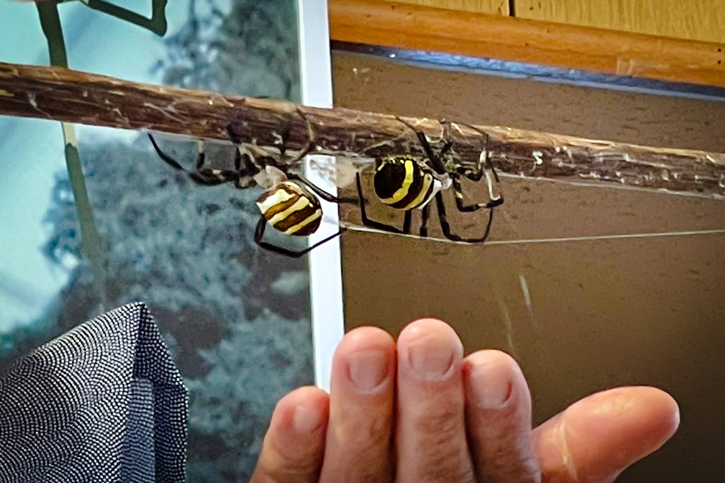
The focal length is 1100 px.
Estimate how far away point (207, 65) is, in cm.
40.9
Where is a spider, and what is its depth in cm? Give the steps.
Location: (278, 196)
Opposite edges: (149, 134), (342, 230)
Span in pixels = √((342 − 149)² + (230 − 134)²) = 216 px
Actual span ≈ 6.2 cm
Distance = focal length × actual span / span in pixels = 1100 × 6.2 / 216 = 31.6 cm
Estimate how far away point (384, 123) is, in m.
0.293
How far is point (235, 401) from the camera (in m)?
0.394
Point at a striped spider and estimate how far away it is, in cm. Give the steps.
Location: (428, 186)
Opposite edges: (358, 187), (501, 197)
Span in pixels = √((501 − 358)² + (197 − 187)²) = 143 px
Actual span ≈ 4.1 cm
Distance = focal length × actual span / span in pixels = 1100 × 4.1 / 143 = 31.5 cm
